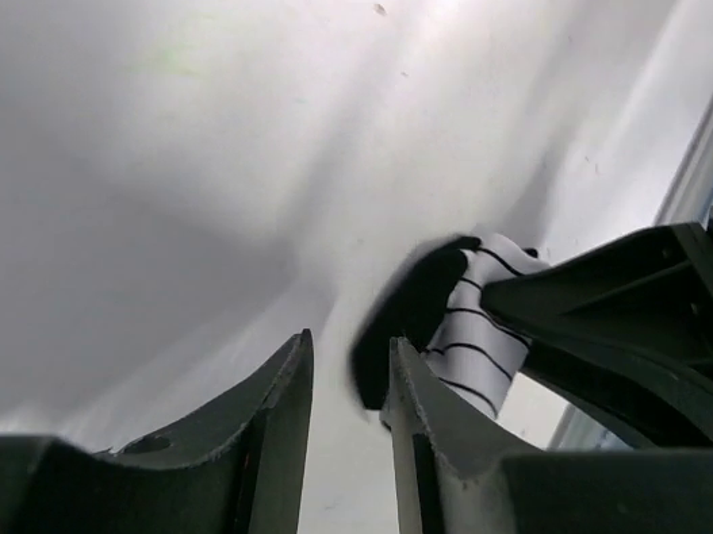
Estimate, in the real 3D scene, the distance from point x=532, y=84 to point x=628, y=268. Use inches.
4 inches
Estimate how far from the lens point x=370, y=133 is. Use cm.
18 centimetres
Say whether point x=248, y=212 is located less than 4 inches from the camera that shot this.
No
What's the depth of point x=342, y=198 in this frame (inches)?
7 inches
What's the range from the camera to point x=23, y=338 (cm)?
13 centimetres
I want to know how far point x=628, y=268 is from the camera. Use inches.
8 inches
